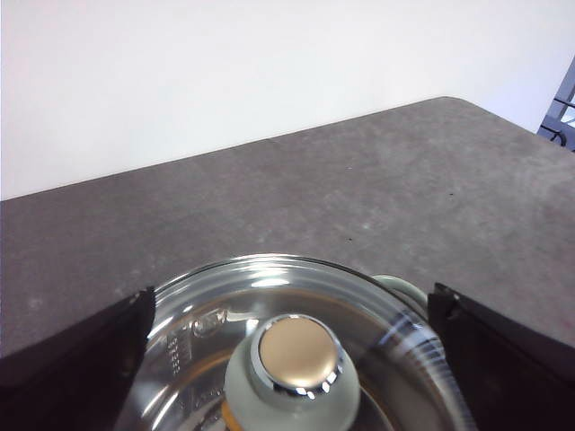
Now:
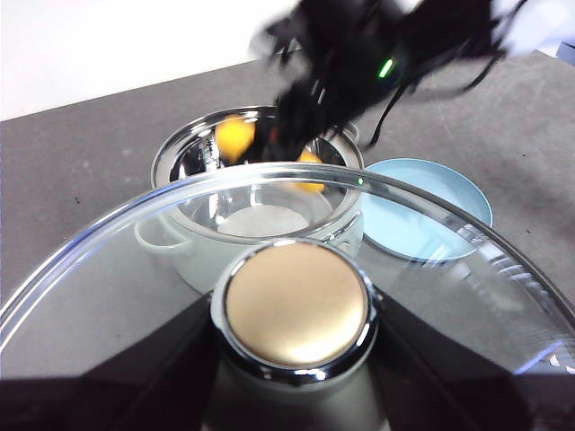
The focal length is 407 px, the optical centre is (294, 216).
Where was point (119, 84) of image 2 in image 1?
[44, 186]
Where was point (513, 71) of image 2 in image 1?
[540, 170]
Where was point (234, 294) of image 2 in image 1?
moved
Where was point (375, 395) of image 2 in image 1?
on the gripper
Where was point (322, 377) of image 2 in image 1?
moved
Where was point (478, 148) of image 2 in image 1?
[543, 285]
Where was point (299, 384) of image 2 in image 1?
moved
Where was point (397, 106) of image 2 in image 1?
[422, 217]
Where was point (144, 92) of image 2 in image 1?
[79, 197]
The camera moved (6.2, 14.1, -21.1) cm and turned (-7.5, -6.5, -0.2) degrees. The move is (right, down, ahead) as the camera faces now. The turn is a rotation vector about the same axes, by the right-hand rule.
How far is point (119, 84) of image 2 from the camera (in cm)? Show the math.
In image 1: (44, 186)
Lens distortion: small
With the camera's turn undone = (44, 186) rotated by (7.5, 6.5, 0.2) degrees = (100, 134)
Shift in y = 134 - 84 = 50 px
Pixels from centre = 134 - 216 = -82 px
Depth = (focal length · move down - pixels from centre · move ahead) / shift = (407 · 14.1 - (-82) · (-21.1)) / 50 = (5738.7 - 1730.2) / 50 = 4008.5 / 50 = 80.2 cm
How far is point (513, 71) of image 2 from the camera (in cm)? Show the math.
In image 1: (540, 170)
Lens distortion: small
With the camera's turn undone = (540, 170) rotated by (7.5, 6.5, 0.2) degrees = (616, 110)
Shift in x = 616 - 513 = 103 px
Pixels from centre = 616 - 294 = 322 px
Depth = (focal length · move right - pixels from centre · move ahead) / shift = (407 · 6.2 - 322 · (-21.1)) / 103 = (2523.4 - (-6794.2)) / 103 = 9317.6 / 103 = 90.5 cm
